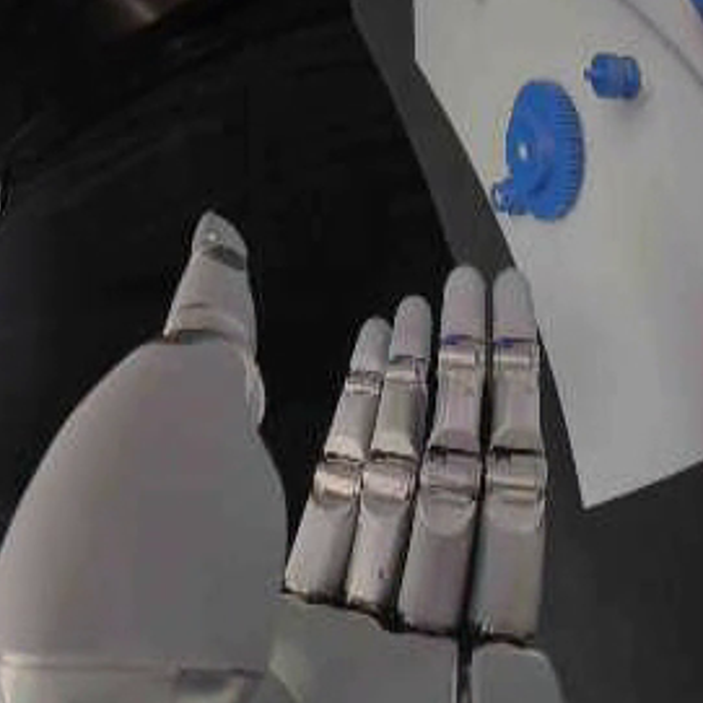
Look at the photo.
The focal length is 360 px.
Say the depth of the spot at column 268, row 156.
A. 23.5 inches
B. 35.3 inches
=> B. 35.3 inches
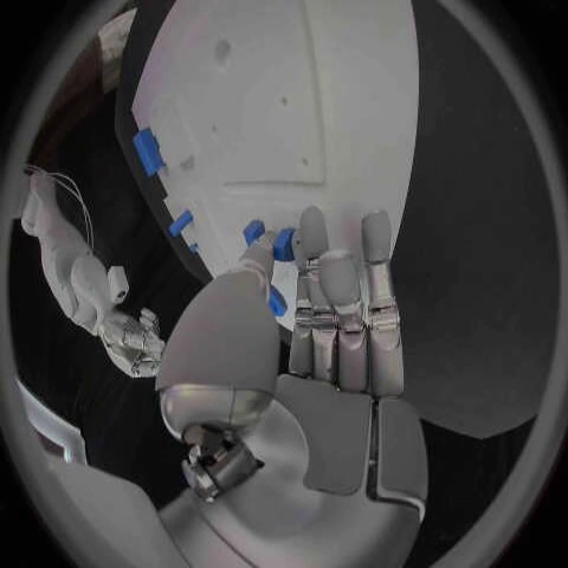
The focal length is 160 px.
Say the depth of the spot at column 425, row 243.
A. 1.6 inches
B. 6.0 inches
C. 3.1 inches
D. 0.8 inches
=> C. 3.1 inches
